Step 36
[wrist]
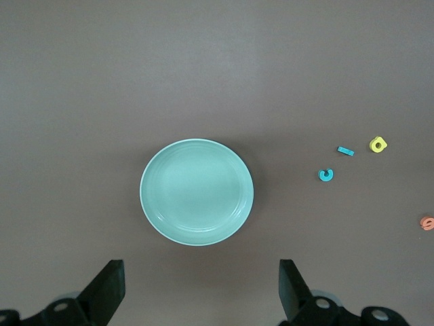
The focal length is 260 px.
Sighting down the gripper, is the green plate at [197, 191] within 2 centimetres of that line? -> No.
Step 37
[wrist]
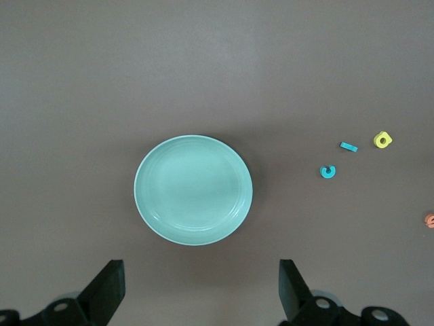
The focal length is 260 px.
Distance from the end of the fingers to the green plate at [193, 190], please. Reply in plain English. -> The Euclidean distance from the gripper fingertips to the green plate at [193, 190] is 30 centimetres.
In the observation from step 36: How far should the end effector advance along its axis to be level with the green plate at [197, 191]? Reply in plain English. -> Along where the gripper points, the separation between its tips and the green plate at [197, 191] is 32 centimetres.
